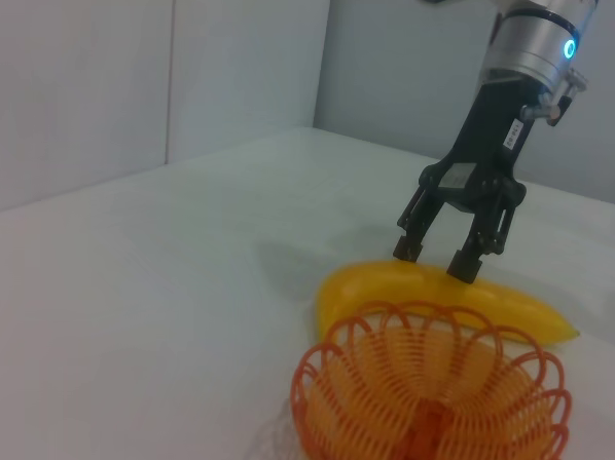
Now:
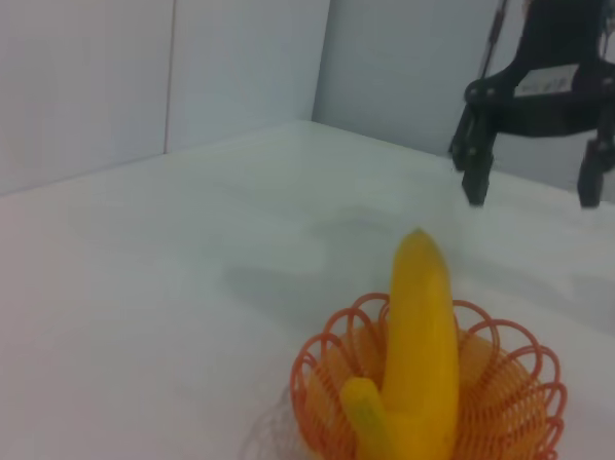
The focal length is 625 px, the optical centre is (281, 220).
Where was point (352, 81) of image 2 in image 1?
[353, 87]
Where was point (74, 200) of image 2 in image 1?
[75, 212]
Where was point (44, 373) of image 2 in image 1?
[44, 388]
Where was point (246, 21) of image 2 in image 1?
[245, 29]
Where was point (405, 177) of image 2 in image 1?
[407, 182]
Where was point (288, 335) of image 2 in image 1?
[290, 345]
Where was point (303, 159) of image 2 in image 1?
[305, 166]
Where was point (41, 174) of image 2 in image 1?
[42, 186]
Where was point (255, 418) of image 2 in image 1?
[256, 431]
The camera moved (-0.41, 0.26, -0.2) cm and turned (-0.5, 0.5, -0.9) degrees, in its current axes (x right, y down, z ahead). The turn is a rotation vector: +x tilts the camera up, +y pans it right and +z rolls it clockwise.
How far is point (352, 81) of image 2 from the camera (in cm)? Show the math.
Match in image 1: (353, 87)
Lens distortion: small
Corrected for the turn = (353, 87) rotated by (0.5, -0.5, 0.9) degrees = (350, 83)
Parallax in x = 350 − 352 = -2 px, too small to triangulate
Estimated depth ≈ 103.3 cm
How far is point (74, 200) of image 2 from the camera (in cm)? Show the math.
Match in image 1: (75, 212)
Lens distortion: small
Corrected for the turn = (75, 212) rotated by (0.5, -0.5, 0.9) degrees = (69, 203)
Parallax in x = 69 − 74 = -5 px, too small to triangulate
Estimated depth ≈ 60.8 cm
